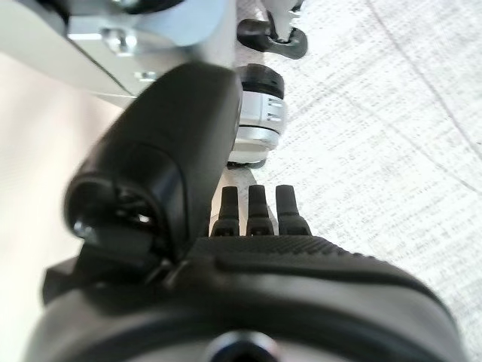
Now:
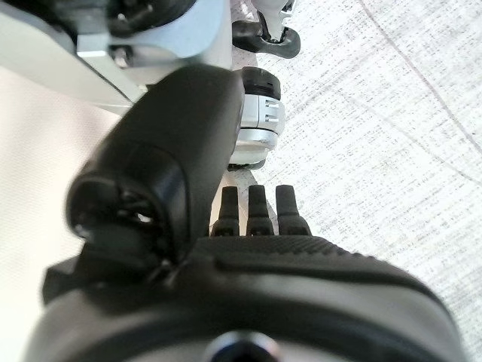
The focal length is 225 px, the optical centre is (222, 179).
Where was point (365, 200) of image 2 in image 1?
[365, 206]
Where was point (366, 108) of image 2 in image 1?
[371, 112]
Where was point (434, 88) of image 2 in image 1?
[441, 96]
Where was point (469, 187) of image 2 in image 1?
[472, 197]
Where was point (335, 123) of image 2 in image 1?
[339, 126]
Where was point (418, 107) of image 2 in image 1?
[424, 114]
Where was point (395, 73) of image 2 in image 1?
[402, 79]
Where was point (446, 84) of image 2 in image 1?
[453, 91]
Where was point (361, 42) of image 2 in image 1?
[369, 46]
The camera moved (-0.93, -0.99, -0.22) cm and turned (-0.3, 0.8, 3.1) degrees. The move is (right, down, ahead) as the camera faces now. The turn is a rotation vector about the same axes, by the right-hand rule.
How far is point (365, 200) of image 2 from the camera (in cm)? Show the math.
Match in image 1: (365, 206)
Lens distortion: small
With the camera's turn undone = (365, 206) rotated by (0.3, -0.8, -3.1) degrees = (362, 197)
Shift in x = 362 - 365 = -3 px, too small to triangulate
Estimated depth: about 56.6 cm
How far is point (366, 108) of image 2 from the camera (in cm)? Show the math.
Match in image 1: (371, 112)
Lens distortion: small
With the camera's turn undone = (371, 112) rotated by (0.3, -0.8, -3.1) degrees = (363, 103)
Shift in y = 103 - 108 = -5 px, too small to triangulate
Estimated depth: about 57.1 cm
